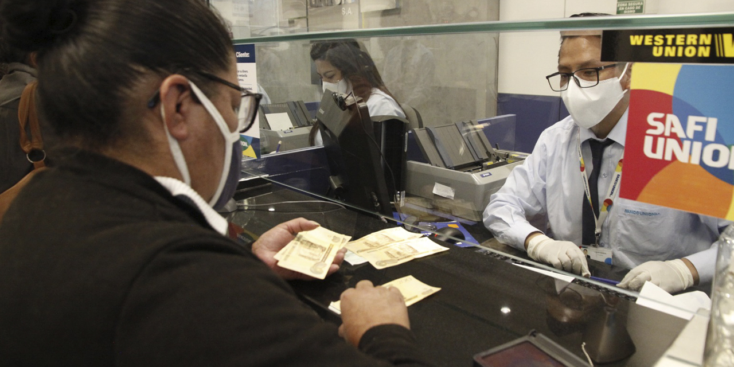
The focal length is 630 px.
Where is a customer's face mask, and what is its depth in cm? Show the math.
Location: (228, 154)
Edge pixels: (190, 81), (227, 201)
Size in pixels = √((227 - 190)² + (201 - 81)²) = 126 px
Actual size ≈ 17.9 cm
Depth = focal length × actual size / size in pixels = 630 × 17.9 / 126 = 89.5 cm
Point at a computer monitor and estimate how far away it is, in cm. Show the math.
Location: (353, 154)
Edge pixels: (332, 92), (371, 210)
Size in pixels = √((371 - 332)² + (210 - 92)²) = 124 px
Actual size ≈ 28.2 cm
Depth = focal length × actual size / size in pixels = 630 × 28.2 / 124 = 143.3 cm
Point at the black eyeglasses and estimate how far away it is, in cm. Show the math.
Location: (241, 110)
Edge pixels: (156, 90), (257, 106)
Size in pixels = √((257 - 156)² + (106 - 90)²) = 102 px
Actual size ≈ 15.3 cm
Depth = focal length × actual size / size in pixels = 630 × 15.3 / 102 = 94.5 cm
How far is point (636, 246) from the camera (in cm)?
131.8
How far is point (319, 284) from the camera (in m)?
1.11
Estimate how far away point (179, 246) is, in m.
0.70
